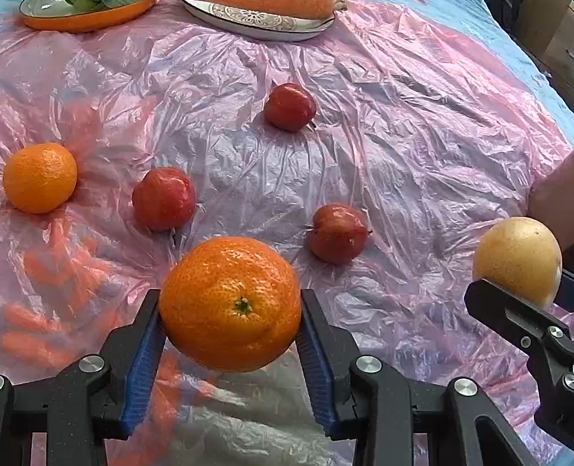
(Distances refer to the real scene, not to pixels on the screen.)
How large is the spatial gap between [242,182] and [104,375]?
145mm

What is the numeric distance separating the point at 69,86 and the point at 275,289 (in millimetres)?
215

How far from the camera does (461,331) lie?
19.1 cm

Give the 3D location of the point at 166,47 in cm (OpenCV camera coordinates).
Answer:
(-9.5, -15.5, 24.2)

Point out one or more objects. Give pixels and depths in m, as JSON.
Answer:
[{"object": "pink plastic sheet", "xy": [393, 101], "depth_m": 0.282}, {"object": "big carrot", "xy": [258, 0], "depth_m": 0.306}]

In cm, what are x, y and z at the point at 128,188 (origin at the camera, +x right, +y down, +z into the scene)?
(-8.7, -2.4, 17.3)

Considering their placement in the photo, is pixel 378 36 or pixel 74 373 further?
pixel 378 36

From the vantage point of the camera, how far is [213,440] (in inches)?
5.04

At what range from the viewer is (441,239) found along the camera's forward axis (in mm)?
222

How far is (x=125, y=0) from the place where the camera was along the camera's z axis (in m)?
0.28

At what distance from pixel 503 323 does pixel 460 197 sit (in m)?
0.15

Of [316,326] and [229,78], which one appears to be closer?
[316,326]

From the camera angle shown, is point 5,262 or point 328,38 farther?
point 328,38

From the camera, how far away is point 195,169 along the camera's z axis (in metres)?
0.19

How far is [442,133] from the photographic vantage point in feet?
0.91

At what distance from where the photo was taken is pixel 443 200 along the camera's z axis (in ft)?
0.79

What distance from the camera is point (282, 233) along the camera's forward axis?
0.19 meters

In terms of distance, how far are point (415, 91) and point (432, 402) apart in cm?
30.7
